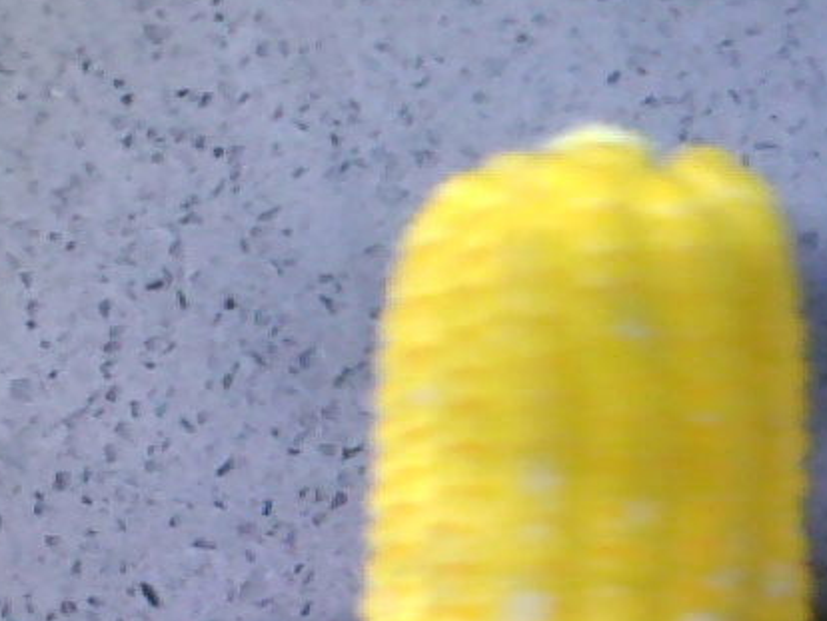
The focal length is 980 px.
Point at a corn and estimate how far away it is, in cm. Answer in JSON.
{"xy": [586, 604], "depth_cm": 8.9}
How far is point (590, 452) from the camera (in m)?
0.091
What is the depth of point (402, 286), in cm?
10.8
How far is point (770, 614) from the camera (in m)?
0.096
